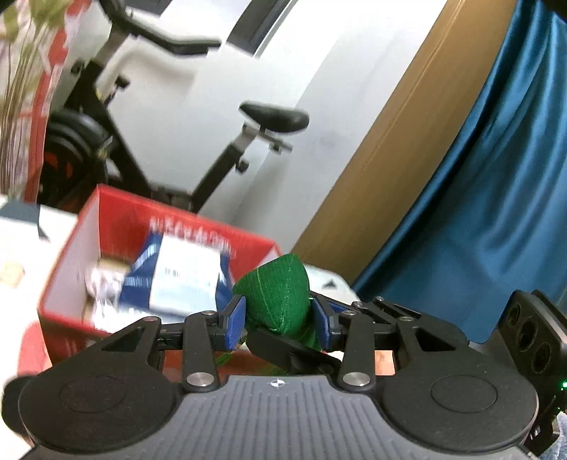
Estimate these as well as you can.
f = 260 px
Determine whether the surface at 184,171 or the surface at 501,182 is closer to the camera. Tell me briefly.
the surface at 501,182

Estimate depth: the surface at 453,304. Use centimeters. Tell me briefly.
Roughly 49.3 centimetres.

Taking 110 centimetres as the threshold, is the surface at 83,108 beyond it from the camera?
No.

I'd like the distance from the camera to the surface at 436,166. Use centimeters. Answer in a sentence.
It's 79.8 centimetres away.

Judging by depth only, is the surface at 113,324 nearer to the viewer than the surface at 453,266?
Yes.

